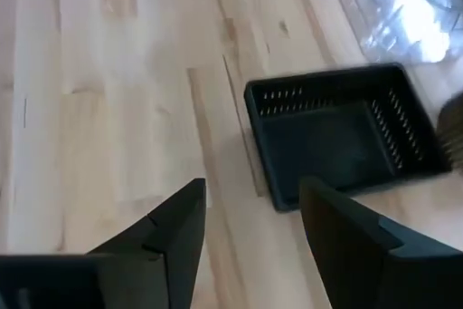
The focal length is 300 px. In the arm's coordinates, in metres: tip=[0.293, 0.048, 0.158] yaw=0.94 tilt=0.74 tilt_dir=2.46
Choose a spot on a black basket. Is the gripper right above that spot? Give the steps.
Black basket: pixel (342, 138)
Going straight down, the gripper lands at: (235, 234)
Error right in the image ≈ 0.108 m
Error up in the image ≈ 0.093 m
Image right, in the arm's axes = (cos(yaw), sin(yaw)) = (cos(0.94), sin(0.94)) = (0.590, 0.808)
Image up, in the arm's axes = (-sin(yaw), cos(yaw)) = (-0.808, 0.590)
Move = error right · image right + error up · image up = 0.108 · (0.590, 0.808) + 0.093 · (-0.808, 0.590) = (-0.011, 0.142) m
New position = tip + move = (0.293, 0.048) + (-0.011, 0.142) = (0.282, 0.190) m
Length of the move = √((-0.011)² + 0.142²) = 0.142 m
Lined up (within 0.02 m)? 0.142 ≥ 0.02, so no
